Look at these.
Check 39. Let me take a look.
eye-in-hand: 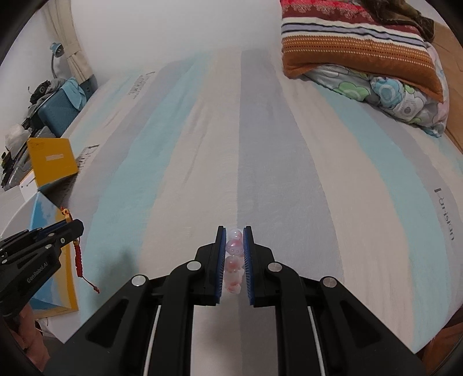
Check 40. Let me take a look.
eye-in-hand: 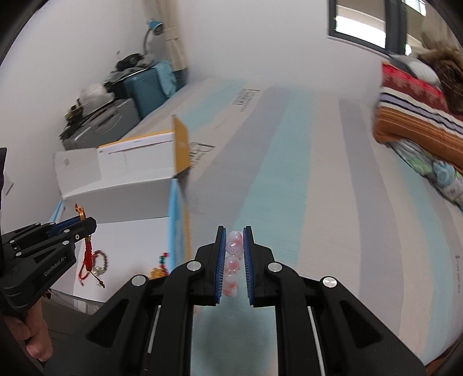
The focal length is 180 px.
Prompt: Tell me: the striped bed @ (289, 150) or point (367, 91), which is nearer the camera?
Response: The striped bed @ (289, 150)

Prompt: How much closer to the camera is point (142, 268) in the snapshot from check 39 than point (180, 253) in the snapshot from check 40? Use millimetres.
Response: 44 millimetres

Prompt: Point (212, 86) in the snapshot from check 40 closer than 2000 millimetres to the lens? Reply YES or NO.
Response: YES

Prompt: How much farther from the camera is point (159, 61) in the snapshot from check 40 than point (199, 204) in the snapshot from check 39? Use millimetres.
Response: 649 millimetres

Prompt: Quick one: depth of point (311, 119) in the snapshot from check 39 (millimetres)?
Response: 420 millimetres

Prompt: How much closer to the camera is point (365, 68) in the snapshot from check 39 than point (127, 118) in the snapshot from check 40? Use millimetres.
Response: 422 millimetres

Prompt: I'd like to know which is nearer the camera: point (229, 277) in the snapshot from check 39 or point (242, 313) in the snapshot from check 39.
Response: Point (229, 277) in the snapshot from check 39

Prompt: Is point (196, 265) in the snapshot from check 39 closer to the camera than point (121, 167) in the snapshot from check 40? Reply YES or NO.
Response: YES

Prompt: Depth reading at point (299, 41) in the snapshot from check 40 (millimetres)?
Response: 736 millimetres

